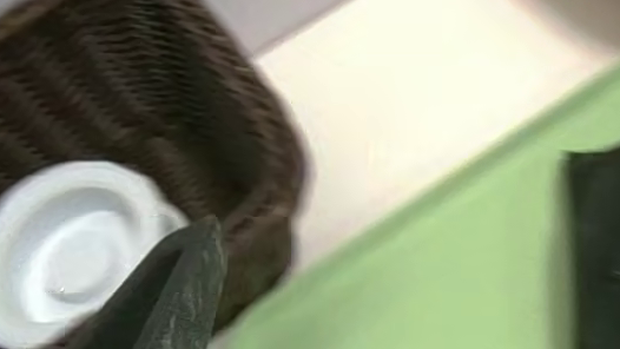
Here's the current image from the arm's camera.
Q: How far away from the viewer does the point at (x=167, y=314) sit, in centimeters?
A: Approximately 10.1cm.
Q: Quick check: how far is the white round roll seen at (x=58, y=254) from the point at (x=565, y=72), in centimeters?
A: Approximately 29.0cm.
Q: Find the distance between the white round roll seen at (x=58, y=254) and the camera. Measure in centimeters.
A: Approximately 40.9cm.
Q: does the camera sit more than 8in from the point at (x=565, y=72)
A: Yes.
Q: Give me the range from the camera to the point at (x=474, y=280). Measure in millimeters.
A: Approximately 368mm.
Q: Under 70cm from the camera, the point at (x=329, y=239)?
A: Yes.
